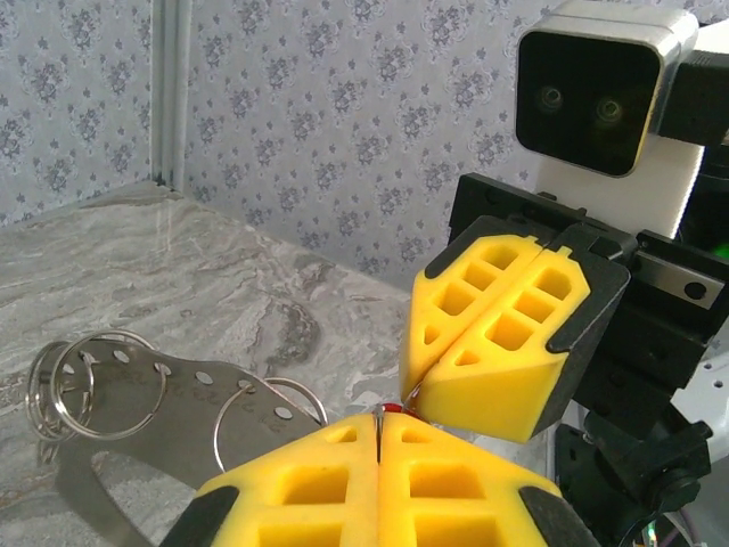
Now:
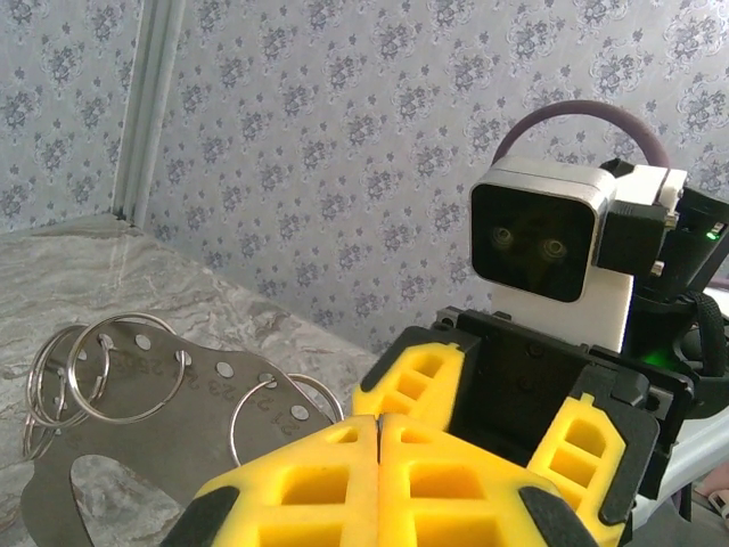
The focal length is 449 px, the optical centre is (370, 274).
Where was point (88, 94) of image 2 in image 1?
[111, 58]
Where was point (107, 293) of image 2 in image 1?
[157, 257]
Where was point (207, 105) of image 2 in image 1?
[230, 56]
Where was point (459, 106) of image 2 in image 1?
[498, 23]
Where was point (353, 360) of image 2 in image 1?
[403, 306]
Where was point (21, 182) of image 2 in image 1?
[62, 156]
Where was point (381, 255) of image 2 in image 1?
[422, 197]
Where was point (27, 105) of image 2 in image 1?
[56, 76]
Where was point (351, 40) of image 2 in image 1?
out of view
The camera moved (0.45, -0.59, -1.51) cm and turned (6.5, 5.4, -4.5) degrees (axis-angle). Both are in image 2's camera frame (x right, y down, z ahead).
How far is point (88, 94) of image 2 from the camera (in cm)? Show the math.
Same point in image 1: (111, 58)
Lens distortion: small
Corrected for the turn = (111, 58) rotated by (-6.5, -5.4, 4.5) degrees = (83, 86)
Shift in y = 86 - 94 = -8 px, too small to triangulate
Depth by eye: about 66.3 cm
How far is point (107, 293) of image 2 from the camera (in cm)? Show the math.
Same point in image 1: (157, 257)
Lens distortion: small
Corrected for the turn = (157, 257) rotated by (-6.5, -5.4, 4.5) degrees = (103, 289)
Shift in x = 103 - 107 = -4 px, too small to triangulate
Depth by eye: about 58.2 cm
